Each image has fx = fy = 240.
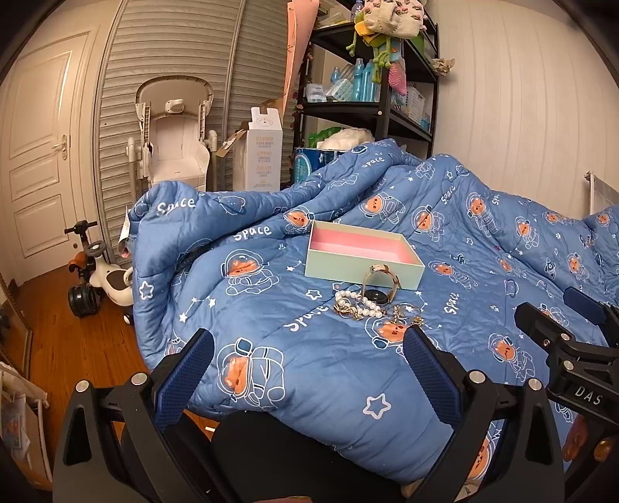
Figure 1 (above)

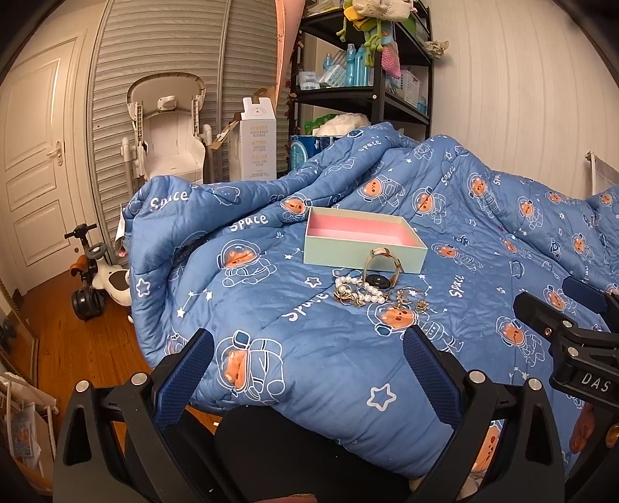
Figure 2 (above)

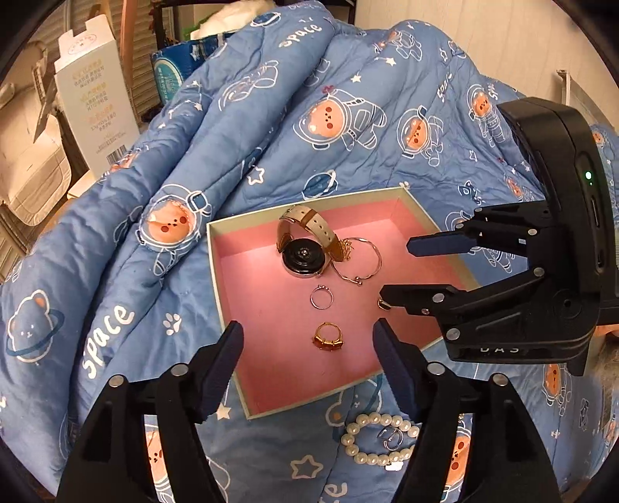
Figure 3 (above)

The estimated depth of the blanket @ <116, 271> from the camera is 15.0 centimeters.
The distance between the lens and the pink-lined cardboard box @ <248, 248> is 22.1 centimeters.
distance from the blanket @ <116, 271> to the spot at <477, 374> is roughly 33.6 centimeters
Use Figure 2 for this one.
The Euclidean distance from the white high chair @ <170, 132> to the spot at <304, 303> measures 137.7 centimeters.
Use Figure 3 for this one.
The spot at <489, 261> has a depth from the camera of 23.6 centimeters.
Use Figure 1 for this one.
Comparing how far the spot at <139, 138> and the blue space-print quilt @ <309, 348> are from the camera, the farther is the spot at <139, 138>.
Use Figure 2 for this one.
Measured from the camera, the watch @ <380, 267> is 36.8 centimeters away.
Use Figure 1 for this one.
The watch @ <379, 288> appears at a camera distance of 38.1 centimeters.
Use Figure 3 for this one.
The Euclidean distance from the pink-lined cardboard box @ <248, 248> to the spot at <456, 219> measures 26.8 centimeters.
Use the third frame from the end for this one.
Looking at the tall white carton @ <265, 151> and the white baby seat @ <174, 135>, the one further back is the white baby seat.
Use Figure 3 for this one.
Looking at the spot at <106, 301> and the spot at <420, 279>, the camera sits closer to the spot at <106, 301>.
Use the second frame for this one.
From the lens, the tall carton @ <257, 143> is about 65.2 centimeters away.
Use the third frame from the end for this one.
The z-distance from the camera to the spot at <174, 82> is 89.6 centimeters.
